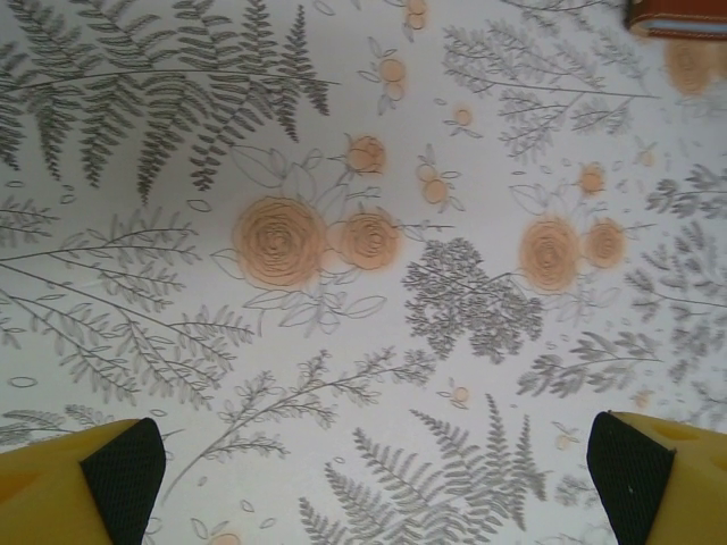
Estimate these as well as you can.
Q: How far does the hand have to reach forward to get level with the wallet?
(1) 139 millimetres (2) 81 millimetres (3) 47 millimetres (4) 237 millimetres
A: (4) 237 millimetres
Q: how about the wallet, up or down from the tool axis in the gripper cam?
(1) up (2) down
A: (1) up
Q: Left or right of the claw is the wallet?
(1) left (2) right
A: (2) right
